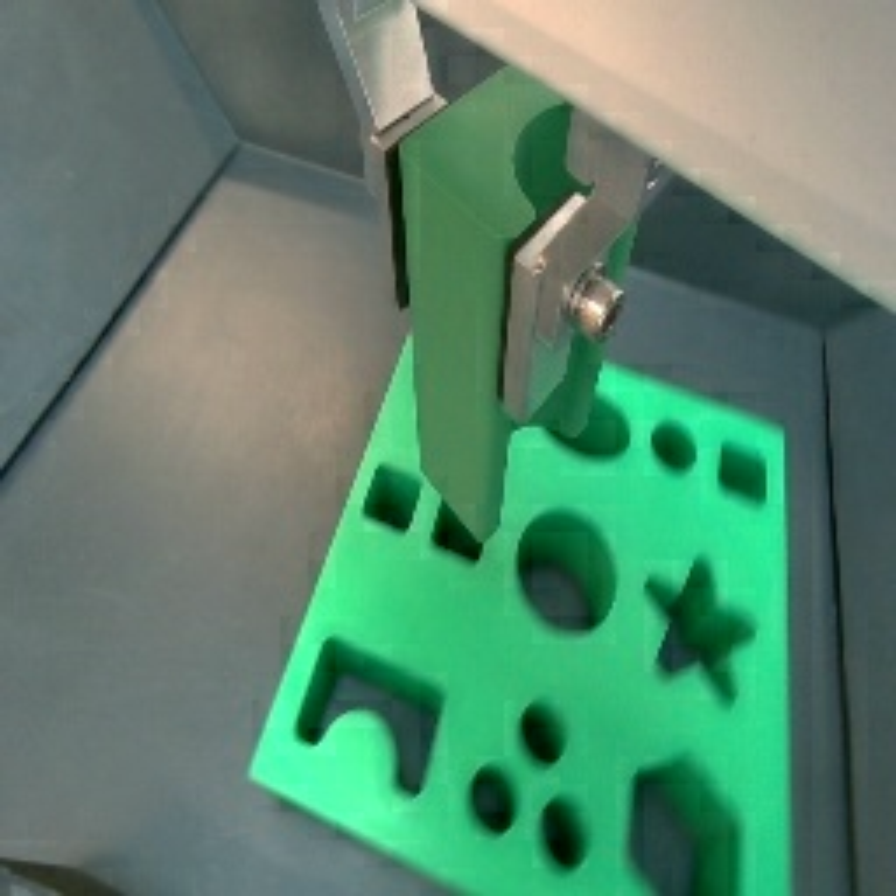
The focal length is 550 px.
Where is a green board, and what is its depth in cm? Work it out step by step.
Location: (617, 642)
Endpoints: (311, 607), (785, 654)
Span in the image = sqrt((785 - 311)**2 + (654 - 607)**2) = 476 px
Actual span ~ 23.6 cm
Depth = focal length * actual span / span in the image = 550 * 23.6 / 476 = 27.3 cm
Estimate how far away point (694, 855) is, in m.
0.269
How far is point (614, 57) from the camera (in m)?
0.072
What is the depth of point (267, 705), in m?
0.300
